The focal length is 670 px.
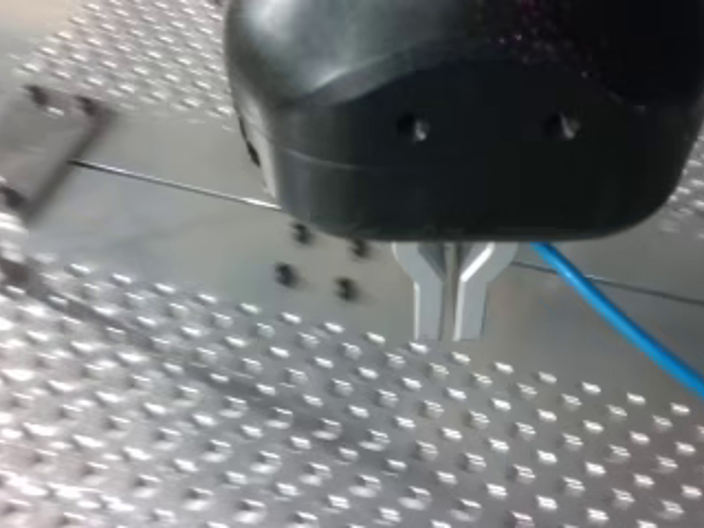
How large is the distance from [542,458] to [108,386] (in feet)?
0.596

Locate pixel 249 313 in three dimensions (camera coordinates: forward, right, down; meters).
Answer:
(0.315, -0.048, 0.023)

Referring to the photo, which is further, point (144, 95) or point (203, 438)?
point (144, 95)

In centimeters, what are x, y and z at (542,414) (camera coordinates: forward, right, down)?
(28.7, 8.3, 6.6)

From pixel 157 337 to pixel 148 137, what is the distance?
141mm

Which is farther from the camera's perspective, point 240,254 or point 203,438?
point 240,254

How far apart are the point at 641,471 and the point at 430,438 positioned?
89 millimetres

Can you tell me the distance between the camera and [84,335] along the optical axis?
0.298 m

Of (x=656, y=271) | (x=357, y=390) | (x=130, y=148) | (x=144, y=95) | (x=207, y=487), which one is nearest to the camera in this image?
(x=207, y=487)

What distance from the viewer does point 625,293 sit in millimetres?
338

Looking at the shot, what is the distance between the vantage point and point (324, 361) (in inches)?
11.72

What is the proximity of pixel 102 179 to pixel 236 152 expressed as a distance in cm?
7.2

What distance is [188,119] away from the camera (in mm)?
405

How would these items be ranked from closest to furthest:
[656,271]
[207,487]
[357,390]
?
[207,487] → [357,390] → [656,271]

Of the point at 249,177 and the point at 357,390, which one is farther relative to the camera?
the point at 249,177

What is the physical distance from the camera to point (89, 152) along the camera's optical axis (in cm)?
37.7

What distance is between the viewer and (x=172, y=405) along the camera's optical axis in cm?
27.8

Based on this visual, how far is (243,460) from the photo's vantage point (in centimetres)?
26.3

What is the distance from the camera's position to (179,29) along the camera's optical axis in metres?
0.470

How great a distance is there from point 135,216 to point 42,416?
114 mm

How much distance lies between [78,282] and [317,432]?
0.439 feet

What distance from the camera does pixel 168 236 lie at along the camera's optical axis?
0.341 meters

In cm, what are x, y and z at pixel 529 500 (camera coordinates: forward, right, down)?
(25.9, 7.0, 9.3)
